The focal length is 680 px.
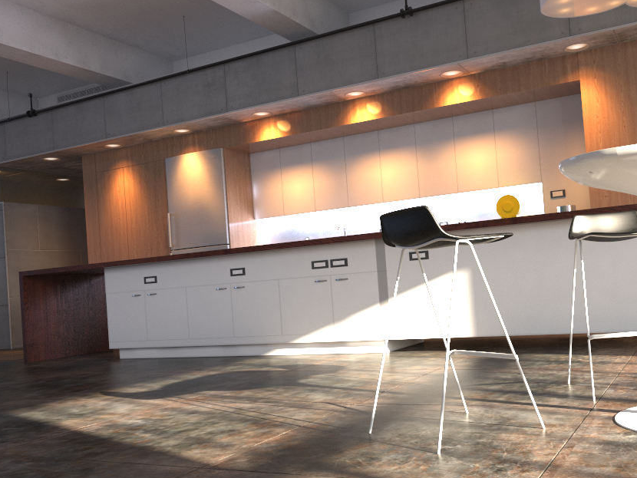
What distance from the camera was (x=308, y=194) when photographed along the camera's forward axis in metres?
8.90

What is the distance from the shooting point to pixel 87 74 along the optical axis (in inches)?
353

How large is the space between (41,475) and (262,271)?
12.1 feet

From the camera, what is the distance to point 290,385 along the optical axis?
13.2ft

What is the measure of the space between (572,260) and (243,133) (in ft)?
16.9

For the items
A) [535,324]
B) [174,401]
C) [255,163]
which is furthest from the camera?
[255,163]

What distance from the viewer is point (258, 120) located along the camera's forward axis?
866 centimetres

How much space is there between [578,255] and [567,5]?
6.89 feet

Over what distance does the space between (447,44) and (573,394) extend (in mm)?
4746

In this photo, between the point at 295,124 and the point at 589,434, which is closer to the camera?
the point at 589,434

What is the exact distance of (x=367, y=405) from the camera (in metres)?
3.15

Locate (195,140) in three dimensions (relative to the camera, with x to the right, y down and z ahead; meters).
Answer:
(-1.61, -1.30, 9.17)

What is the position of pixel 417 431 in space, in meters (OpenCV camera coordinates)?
(0.37, 0.73, 2.52)

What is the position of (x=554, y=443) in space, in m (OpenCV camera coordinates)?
(0.77, 0.67, 2.15)

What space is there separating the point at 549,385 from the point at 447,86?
4.77 metres

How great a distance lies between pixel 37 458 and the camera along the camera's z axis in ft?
8.72

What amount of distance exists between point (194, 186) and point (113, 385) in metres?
4.64

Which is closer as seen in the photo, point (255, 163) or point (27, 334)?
point (27, 334)

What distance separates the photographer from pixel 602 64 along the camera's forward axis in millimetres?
6536

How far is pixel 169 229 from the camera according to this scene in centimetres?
925

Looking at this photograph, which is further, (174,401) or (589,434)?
(174,401)

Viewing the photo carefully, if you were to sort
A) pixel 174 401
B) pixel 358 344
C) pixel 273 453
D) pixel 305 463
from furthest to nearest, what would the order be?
pixel 358 344 → pixel 174 401 → pixel 273 453 → pixel 305 463

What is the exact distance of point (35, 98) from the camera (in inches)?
456
